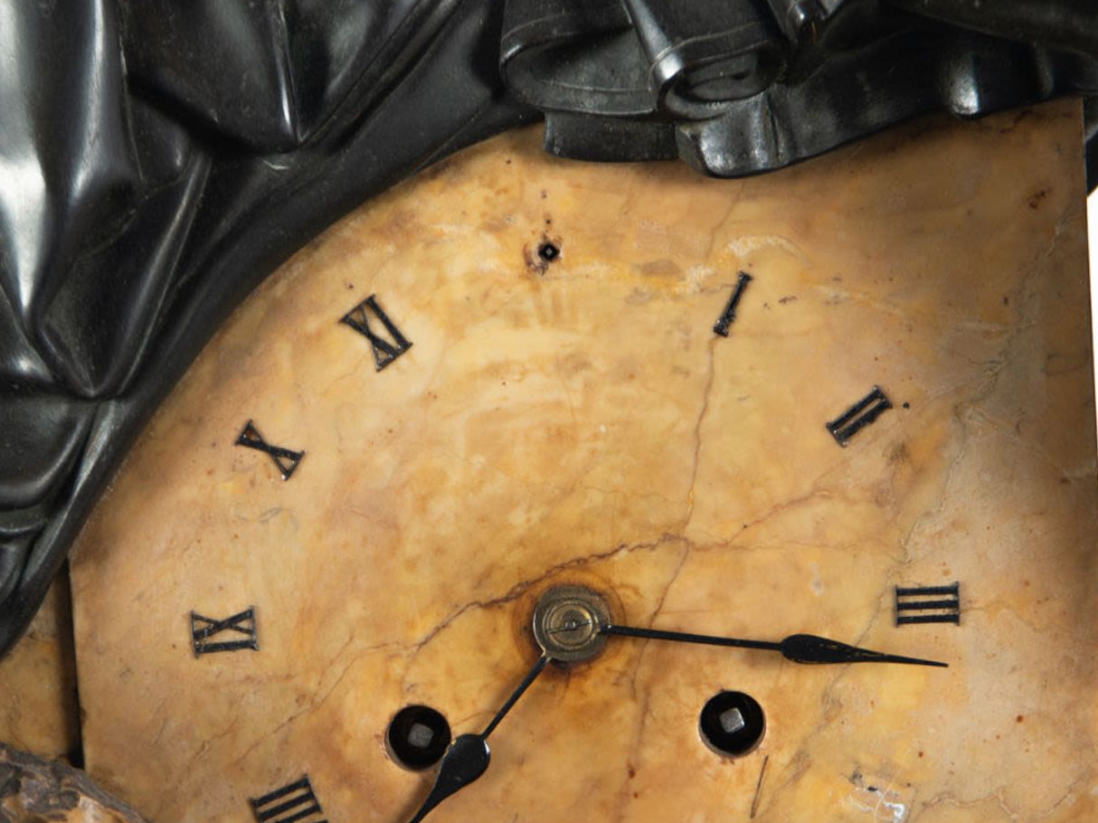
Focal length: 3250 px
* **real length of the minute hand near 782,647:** 0.050 meters
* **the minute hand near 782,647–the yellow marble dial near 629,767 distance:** 0.028 meters
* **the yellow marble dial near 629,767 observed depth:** 0.473 meters
